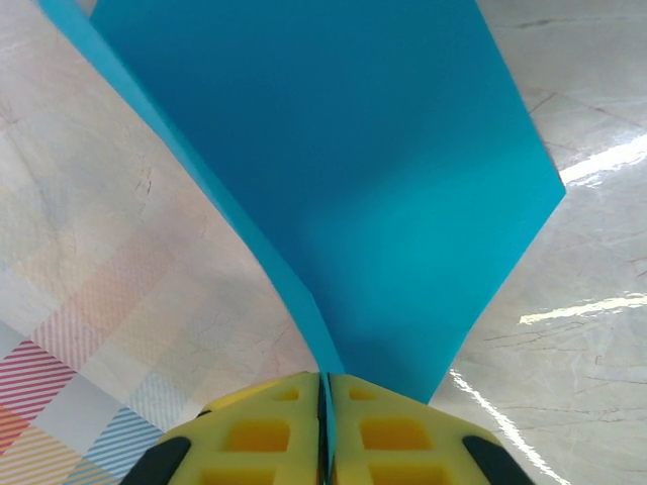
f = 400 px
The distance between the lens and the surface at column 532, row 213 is 9.5 cm.
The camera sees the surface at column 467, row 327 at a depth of 13.3 cm.
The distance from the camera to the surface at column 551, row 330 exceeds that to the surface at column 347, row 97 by 2.5 cm.
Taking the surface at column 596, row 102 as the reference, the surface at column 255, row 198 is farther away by 5.6 cm.
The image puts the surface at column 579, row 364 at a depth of 12.3 cm.
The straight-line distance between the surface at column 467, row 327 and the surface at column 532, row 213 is 5.2 cm.
